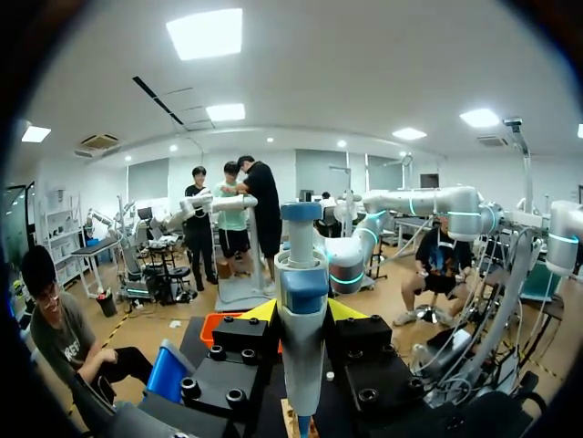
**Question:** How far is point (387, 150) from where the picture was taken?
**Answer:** It's 5007 millimetres away.

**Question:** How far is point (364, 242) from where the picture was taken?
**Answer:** It's 655 millimetres away.

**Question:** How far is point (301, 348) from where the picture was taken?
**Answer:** It's 88 millimetres away.

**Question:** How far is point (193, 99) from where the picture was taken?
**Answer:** It's 1859 millimetres away.

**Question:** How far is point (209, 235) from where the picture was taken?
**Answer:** It's 2502 millimetres away.

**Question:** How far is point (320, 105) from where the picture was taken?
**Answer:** It's 2583 millimetres away.

